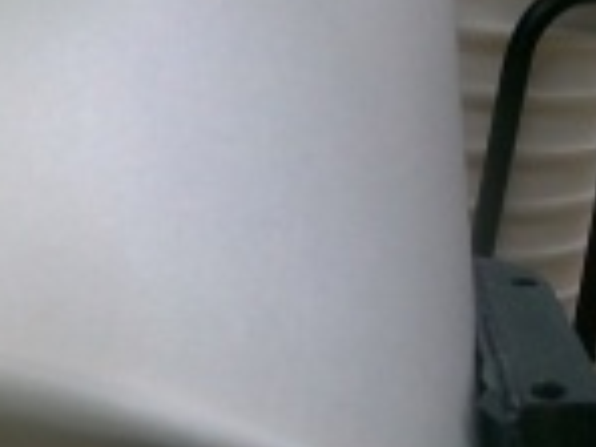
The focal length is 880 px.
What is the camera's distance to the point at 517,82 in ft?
0.65

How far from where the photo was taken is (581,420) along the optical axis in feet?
0.24

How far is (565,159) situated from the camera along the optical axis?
21.6 centimetres

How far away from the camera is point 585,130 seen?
21.7 centimetres

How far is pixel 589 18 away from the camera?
0.665 ft

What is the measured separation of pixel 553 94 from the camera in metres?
0.21

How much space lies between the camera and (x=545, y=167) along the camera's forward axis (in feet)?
0.71
